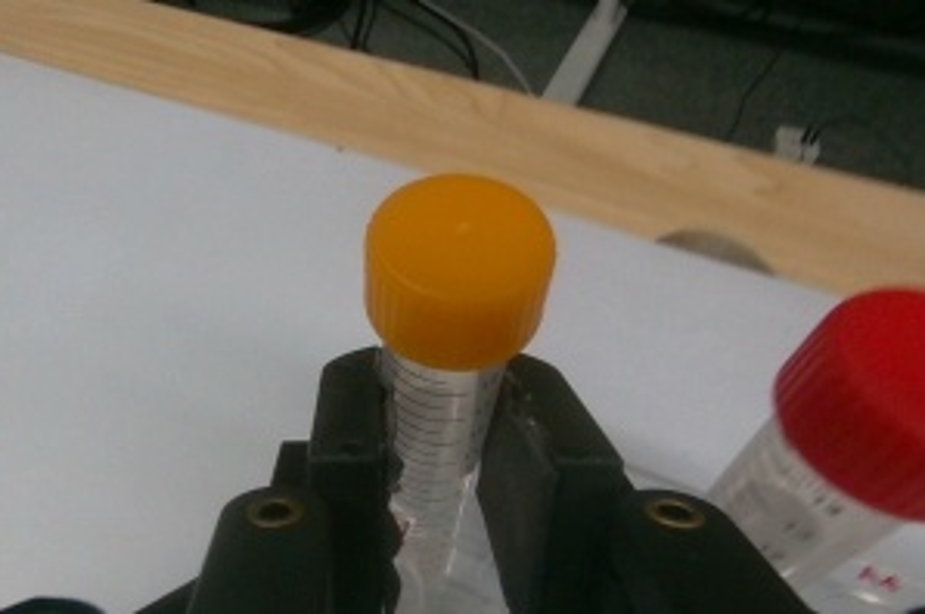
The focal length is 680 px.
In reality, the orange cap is 1.6 centimeters wide.
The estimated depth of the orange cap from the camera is 6.0 centimeters.
